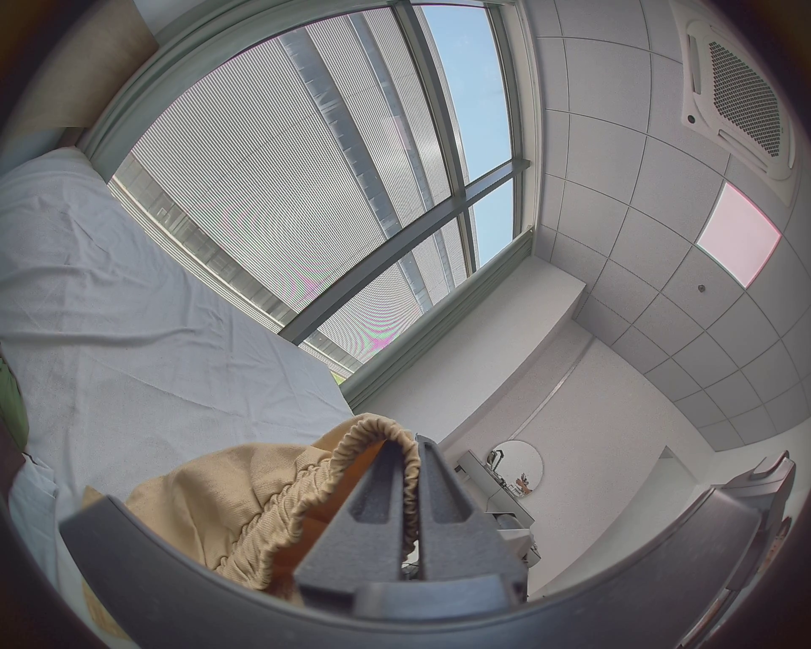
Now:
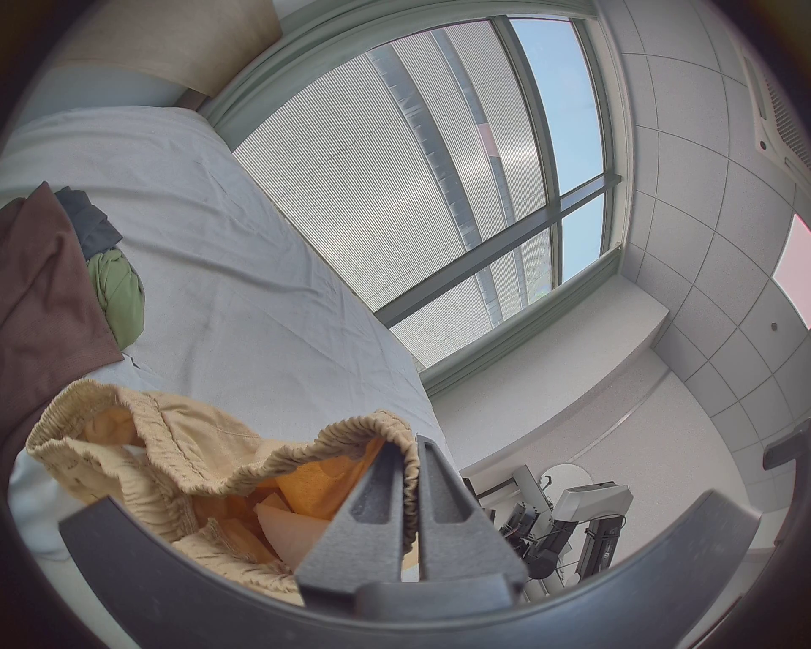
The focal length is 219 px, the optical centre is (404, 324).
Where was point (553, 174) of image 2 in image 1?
[456, 164]
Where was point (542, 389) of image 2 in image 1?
[470, 377]
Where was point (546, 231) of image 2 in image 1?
[454, 221]
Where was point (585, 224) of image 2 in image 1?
[495, 210]
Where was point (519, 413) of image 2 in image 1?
[451, 404]
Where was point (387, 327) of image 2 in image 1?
[295, 343]
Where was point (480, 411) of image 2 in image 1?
[412, 409]
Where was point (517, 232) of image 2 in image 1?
[421, 226]
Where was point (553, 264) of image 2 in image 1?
[465, 253]
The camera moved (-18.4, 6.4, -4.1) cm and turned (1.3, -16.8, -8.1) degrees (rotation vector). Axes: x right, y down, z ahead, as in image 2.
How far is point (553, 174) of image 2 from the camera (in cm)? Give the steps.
In image 1: (456, 164)
Lens distortion: too large to triangulate
Depth ≈ 121.6 cm
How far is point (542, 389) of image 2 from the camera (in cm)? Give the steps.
In image 1: (470, 377)
Lens distortion: too large to triangulate
Depth ≈ 177.1 cm
